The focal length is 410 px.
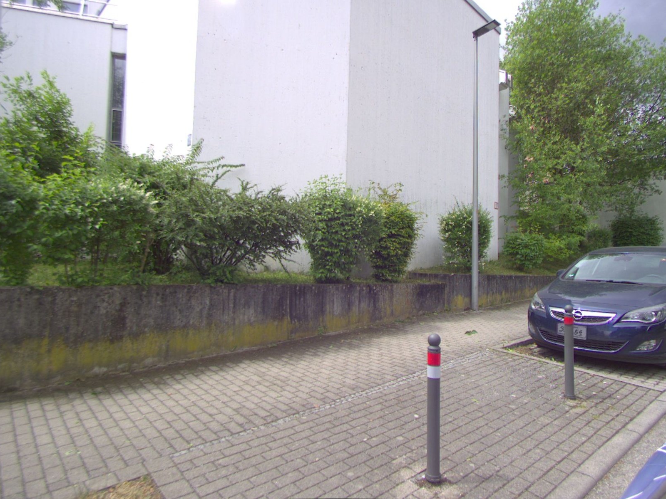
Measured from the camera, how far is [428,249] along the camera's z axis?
34.1 ft

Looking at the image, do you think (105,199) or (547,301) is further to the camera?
(547,301)

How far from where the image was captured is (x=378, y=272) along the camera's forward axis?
8041mm

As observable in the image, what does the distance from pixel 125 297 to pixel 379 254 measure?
15.0 feet

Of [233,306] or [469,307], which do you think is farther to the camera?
[469,307]

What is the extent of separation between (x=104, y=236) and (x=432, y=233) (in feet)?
25.6

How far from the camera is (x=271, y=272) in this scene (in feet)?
25.1

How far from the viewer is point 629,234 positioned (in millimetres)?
18615

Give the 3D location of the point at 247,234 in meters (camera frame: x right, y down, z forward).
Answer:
(-1.16, -0.19, 5.57)

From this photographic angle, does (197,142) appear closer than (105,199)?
No

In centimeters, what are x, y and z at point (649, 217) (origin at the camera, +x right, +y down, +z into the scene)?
(1450, -142, 1867)

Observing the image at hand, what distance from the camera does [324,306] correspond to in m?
6.60

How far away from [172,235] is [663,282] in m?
6.07

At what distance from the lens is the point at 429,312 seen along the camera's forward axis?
841 cm

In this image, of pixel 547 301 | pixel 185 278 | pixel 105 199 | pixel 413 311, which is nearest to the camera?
pixel 105 199

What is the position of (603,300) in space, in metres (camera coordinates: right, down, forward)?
(3.27, 0.59, 4.96)

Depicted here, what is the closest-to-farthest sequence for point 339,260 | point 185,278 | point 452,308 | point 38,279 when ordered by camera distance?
1. point 38,279
2. point 185,278
3. point 339,260
4. point 452,308

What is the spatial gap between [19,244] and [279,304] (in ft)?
10.2

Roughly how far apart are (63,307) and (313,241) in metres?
3.50

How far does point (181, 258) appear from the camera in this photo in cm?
654

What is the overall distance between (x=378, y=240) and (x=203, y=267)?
363 centimetres

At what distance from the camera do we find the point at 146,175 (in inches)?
230

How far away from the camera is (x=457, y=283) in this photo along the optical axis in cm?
878
